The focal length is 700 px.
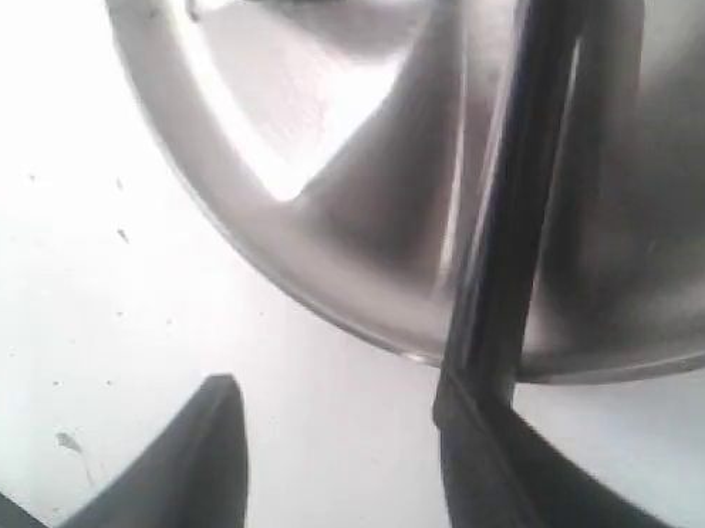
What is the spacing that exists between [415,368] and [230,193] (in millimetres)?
84

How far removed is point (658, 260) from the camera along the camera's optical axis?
173 mm

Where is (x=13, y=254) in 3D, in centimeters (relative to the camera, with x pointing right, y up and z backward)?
(-16.0, 0.4, -32.7)

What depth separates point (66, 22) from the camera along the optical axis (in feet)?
0.888

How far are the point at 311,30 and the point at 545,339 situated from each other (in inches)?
4.33

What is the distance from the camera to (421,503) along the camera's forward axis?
0.237 metres

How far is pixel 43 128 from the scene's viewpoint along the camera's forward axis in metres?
0.293

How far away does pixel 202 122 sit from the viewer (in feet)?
0.766

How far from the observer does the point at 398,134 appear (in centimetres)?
19.9

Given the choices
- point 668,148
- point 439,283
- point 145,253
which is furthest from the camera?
point 145,253

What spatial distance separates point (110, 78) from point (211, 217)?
2.90 inches

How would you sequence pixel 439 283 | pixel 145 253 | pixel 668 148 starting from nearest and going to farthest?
pixel 668 148 < pixel 439 283 < pixel 145 253

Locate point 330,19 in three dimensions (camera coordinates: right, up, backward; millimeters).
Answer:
(-6, 71, -200)

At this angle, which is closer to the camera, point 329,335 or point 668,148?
point 668,148

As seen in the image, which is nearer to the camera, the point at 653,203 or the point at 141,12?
the point at 653,203

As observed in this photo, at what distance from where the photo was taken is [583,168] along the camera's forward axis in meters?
0.177

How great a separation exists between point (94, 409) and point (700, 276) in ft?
0.850

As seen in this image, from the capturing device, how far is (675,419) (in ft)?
0.617

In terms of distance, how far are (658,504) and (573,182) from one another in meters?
0.091

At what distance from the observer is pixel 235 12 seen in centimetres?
21.8

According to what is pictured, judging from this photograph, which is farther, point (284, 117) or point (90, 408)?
point (90, 408)

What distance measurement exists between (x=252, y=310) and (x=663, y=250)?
0.462 ft

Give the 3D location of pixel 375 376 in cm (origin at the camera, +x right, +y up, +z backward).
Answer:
(0.8, -3.8, -23.5)
